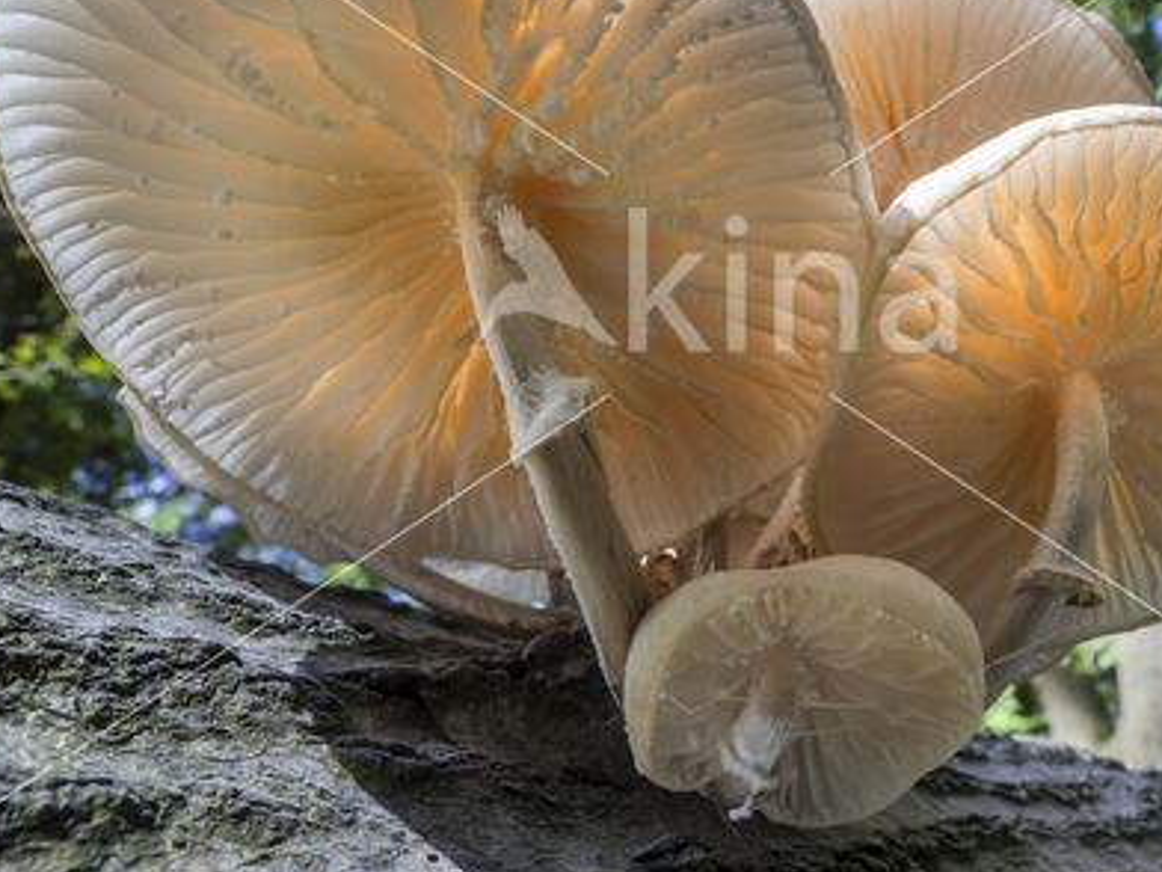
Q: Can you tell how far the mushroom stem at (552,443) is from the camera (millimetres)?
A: Depth: 88 millimetres.
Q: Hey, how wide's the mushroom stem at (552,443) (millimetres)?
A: Maybe 6 millimetres.
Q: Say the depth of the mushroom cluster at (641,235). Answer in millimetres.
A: 98 millimetres.
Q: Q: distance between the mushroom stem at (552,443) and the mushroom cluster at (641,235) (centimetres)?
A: It comes to 2 centimetres.
